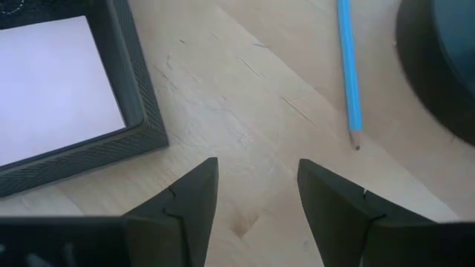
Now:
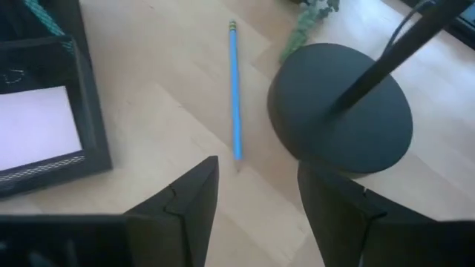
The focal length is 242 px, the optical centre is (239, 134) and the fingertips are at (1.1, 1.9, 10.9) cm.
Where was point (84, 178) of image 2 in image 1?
[129, 158]
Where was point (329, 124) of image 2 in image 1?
out of view
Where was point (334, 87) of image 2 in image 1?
out of view
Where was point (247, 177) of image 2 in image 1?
[368, 154]
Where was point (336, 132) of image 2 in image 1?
out of view
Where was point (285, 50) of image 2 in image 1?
out of view
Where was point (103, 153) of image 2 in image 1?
[157, 127]
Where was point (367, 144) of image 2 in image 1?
out of view
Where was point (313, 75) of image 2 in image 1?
out of view
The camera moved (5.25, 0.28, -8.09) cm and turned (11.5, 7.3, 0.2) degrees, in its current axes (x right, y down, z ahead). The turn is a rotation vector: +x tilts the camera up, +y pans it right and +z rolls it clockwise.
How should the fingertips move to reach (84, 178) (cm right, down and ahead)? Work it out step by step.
Same point in image 1: (129, 158)
Lens distortion: small
Without the rotation = (129, 158) rotated by (-11.5, -7.3, -0.2) degrees = (83, 213)
Shift in y = 213 − 178 = 35 px
Pixels from centre = 213 − 134 = 79 px
Depth = (focal length × move down − pixels from centre × move ahead) ÷ shift = (242 × 0.28 − 79 × (-8.09)) ÷ 35 = (67.76 − (-639.11)) ÷ 35 = 706.87 ÷ 35 = 20.2 cm
Right of the camera = (x − centre x) × depth ÷ focal length = (84 − 239) × 20.2 ÷ 242 = -12.9 cm
Down from the camera = (y − centre y) × depth ÷ focal length = (178 − 134) × 20.2 ÷ 242 = 3.7 cm
From the fingertips = (right, down, depth) − fingertips = (-12.9, 3.7, 20.2) − (1.1, 1.9, 10.9) = (-14.0, 1.8, 9.3) cm
Between the fingers? no
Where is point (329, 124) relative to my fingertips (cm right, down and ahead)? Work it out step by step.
Same point in image 1: out of view, so can't triangulate
Depth ≈ 23.8 cm
Right of the camera = (x − centre x) × depth ÷ focal length = (329 − 239) × 23.8 ÷ 242 = 8.9 cm
Down from the camera = (y − centre y) × depth ÷ focal length = (124 − 134) × 23.8 ÷ 242 = -1.0 cm
From the fingertips = (right, down, depth) − fingertips = (8.9, -1.0, 23.8) − (1.1, 1.9, 10.9) = (7.8, -2.9, 12.9) cm
Between the fingers? no
